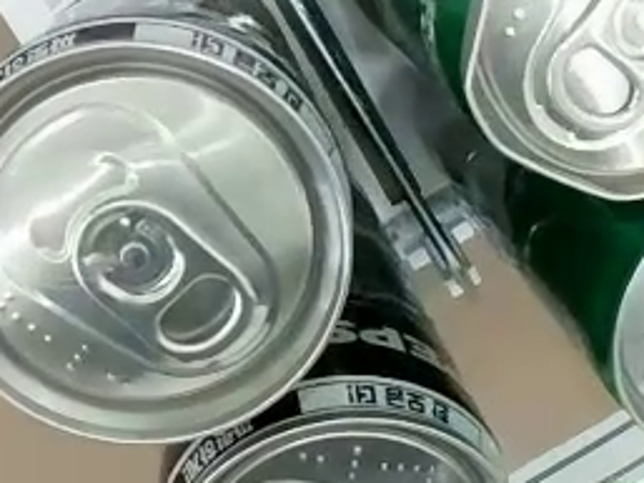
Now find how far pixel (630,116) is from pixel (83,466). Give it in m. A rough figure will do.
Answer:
The distance is about 0.23 metres.
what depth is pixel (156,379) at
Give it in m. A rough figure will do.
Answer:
Looks like 0.11 metres.
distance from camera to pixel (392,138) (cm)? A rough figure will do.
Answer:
Approximately 25 centimetres.
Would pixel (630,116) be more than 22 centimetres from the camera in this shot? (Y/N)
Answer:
N.
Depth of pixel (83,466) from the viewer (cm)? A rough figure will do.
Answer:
Somewhere near 29 centimetres.
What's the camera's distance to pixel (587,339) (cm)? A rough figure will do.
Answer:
Its depth is about 14 centimetres.
